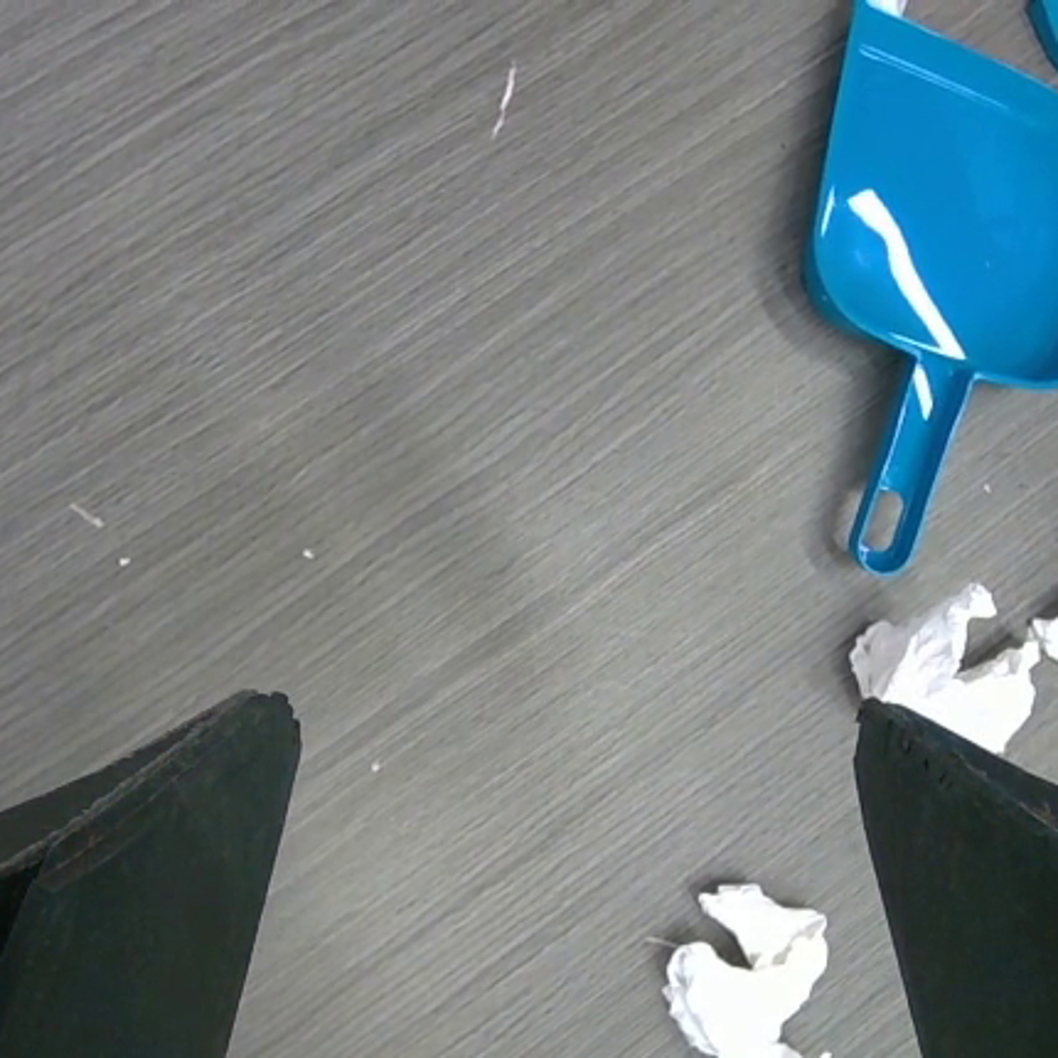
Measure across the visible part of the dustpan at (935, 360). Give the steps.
Physical size ≈ 18.3 cm
Opposite edges: (882, 571), (1010, 68)
Size in the image = √((1010 - 882)² + (571 - 68)²) = 519 px
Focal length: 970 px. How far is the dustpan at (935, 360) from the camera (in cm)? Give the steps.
Depth = focal length · physical size / size in the image = 970 · 18.3 / 519 = 34.2 cm
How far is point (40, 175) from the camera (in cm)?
28.6
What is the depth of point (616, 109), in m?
0.32
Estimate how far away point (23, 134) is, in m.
0.28
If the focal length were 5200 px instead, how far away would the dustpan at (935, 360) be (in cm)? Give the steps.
Depth = focal length · physical size / size in the image = 5200 · 18.3 / 519 = 183.4 cm
